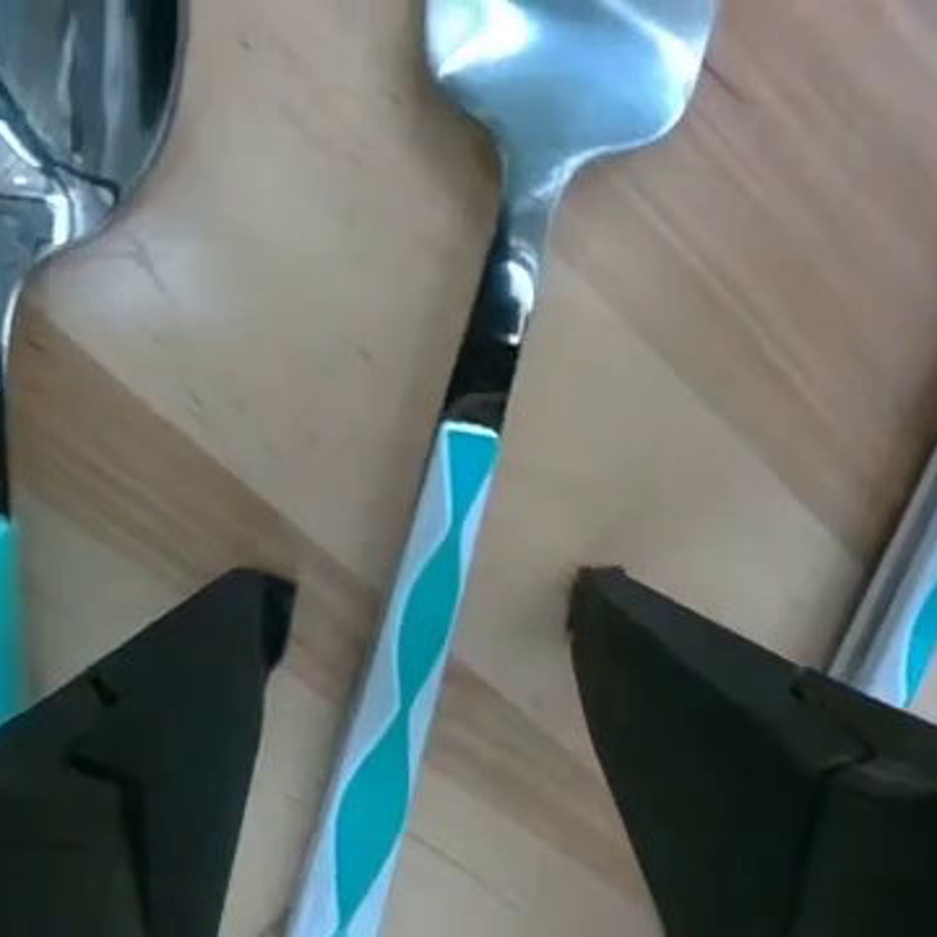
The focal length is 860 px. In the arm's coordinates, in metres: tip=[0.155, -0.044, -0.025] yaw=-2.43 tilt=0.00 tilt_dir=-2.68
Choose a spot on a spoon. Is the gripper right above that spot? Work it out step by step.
Spoon: pixel (11, 157)
Where the gripper would land: (433, 611)
Gap right in the image: about -0.043 m
Gap up in the image: about 0.054 m
Image right, in the arm's axes = (cos(yaw), sin(yaw)) = (cos(-2.43), sin(-2.43)) = (-0.757, -0.653)
Image up, in the arm's axes = (-sin(yaw), cos(yaw)) = (0.653, -0.757)
Move = gap right * image right + gap up * image up = -0.043 * (-0.757, -0.653) + 0.054 * (0.653, -0.757) = (0.068, -0.013) m
Target = tip + move = (0.155, -0.044) + (0.068, -0.013) = (0.223, -0.057) m
Length of the move = sqrt(0.068^2 + (-0.013)^2) = 0.069 m
Lined up (within 0.02 m)? 0.069 >= 0.02, so no
